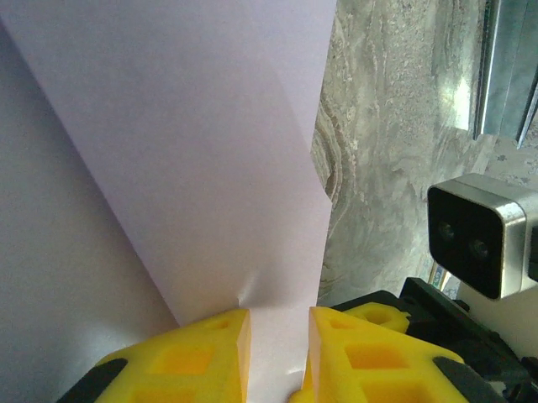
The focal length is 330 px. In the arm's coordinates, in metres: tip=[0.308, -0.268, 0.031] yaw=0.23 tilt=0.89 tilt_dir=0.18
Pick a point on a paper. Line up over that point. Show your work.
Paper: pixel (166, 94)
Where the gripper would land: (248, 307)
Offset right in the image ≈ -0.015 m
Offset up in the image ≈ 0.064 m
Image right, in the arm's axes = (cos(yaw), sin(yaw)) = (cos(0.23), sin(0.23)) = (0.974, 0.228)
Image up, in the arm's axes = (-sin(yaw), cos(yaw)) = (-0.228, 0.974)
Move = offset right × image right + offset up × image up = -0.015 × (0.974, 0.228) + 0.064 × (-0.228, 0.974) = (-0.029, 0.059) m
Goal = tip + move = (0.308, -0.268) + (-0.029, 0.059) = (0.279, -0.209) m
Length of the move = √((-0.029)² + 0.059²) = 0.066 m
Already lined up (within 0.02 m)? 0.066 ≥ 0.02, so no
